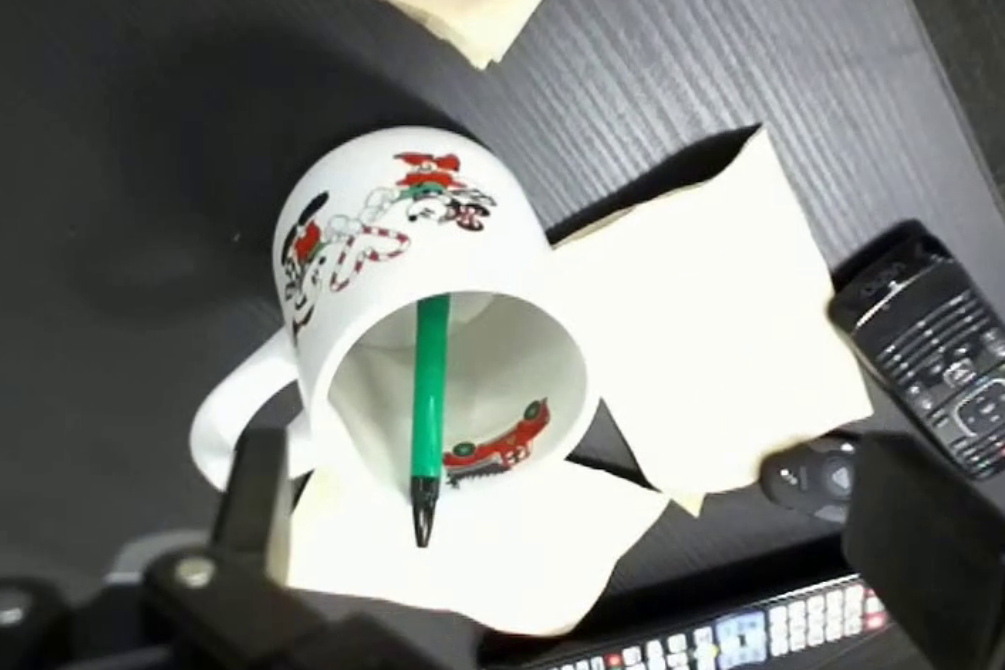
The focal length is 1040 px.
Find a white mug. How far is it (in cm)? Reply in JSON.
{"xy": [410, 226], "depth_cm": 31.4}
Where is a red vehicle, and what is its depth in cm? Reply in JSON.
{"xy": [485, 458], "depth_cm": 35.1}
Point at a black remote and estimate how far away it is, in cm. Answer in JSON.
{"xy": [921, 326], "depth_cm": 43.6}
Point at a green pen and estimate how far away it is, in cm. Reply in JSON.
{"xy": [428, 458], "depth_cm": 33.3}
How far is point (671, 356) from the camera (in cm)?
44.7
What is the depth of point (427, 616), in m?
0.531
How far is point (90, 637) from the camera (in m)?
0.112
